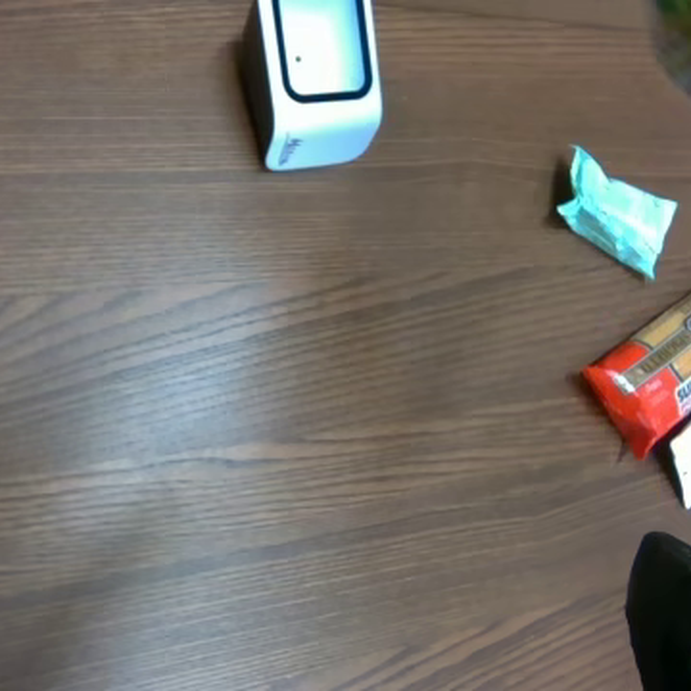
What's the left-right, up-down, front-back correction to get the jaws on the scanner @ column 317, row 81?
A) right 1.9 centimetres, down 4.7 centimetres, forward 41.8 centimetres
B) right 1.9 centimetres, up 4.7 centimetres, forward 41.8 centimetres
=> B)
